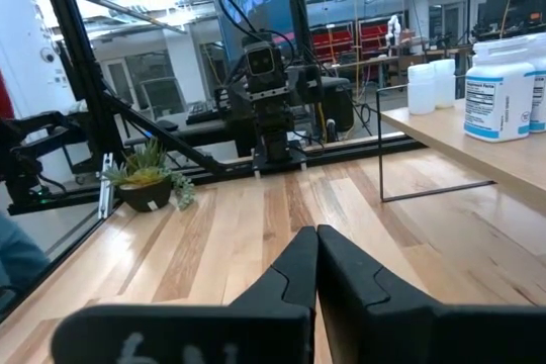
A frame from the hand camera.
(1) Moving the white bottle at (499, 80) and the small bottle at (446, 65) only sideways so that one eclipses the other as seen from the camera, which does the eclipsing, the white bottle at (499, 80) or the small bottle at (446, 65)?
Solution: the white bottle
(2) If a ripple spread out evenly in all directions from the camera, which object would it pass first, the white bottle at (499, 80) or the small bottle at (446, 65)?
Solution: the white bottle
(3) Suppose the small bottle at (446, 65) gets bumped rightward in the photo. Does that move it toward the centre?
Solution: no
